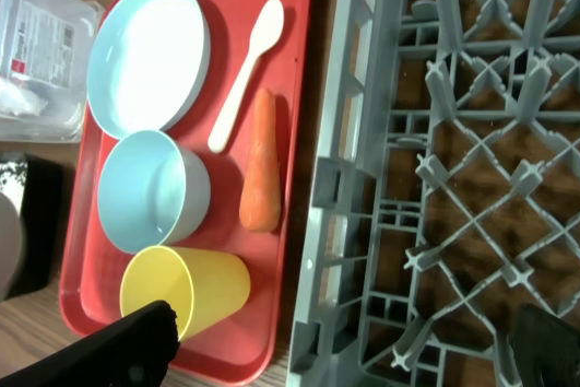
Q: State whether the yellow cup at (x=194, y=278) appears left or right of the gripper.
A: left
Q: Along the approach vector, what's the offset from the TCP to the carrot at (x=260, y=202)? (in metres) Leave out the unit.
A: 0.192
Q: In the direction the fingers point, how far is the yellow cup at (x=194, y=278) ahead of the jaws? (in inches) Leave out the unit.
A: 5.2
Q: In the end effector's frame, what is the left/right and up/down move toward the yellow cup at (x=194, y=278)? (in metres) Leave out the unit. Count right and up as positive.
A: (-0.107, -0.093)
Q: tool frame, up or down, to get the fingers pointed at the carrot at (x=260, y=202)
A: down
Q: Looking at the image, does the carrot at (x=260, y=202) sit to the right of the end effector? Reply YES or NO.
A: NO.
